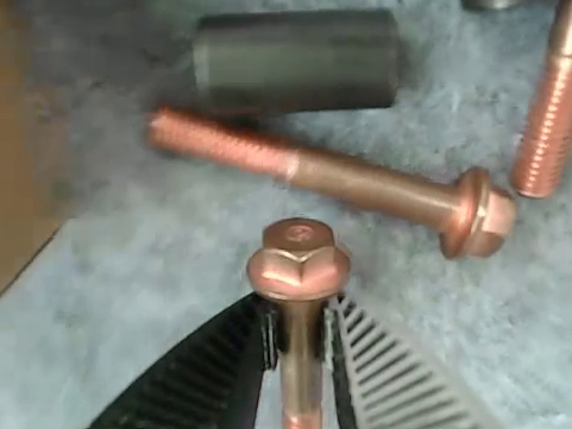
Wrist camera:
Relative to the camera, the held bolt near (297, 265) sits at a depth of 105 millimetres.
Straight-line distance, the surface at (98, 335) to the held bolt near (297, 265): 66 millimetres.
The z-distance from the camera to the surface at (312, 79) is 98 millimetres.
